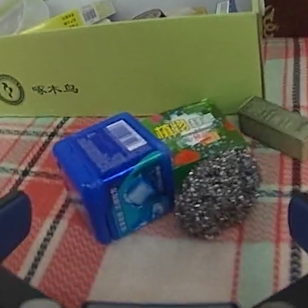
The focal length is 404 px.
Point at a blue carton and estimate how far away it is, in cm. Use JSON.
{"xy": [116, 173], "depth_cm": 21.6}
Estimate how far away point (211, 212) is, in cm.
20.7
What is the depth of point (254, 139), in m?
0.298
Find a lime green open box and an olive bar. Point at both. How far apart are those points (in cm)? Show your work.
Lime green open box: pixel (118, 64), depth ~ 32.0 cm
Olive bar: pixel (277, 127), depth ~ 27.3 cm
Difference across the image ~ 12.5 cm
Depth difference = 32.0 - 27.3 = 4.7 cm
Straight-line distance = sqrt(difference across the image**2 + depth difference**2) = sqrt(12.5**2 + 4.7**2) = 13.4 cm
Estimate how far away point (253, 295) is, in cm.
18.8
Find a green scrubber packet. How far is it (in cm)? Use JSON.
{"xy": [195, 132], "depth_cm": 28.7}
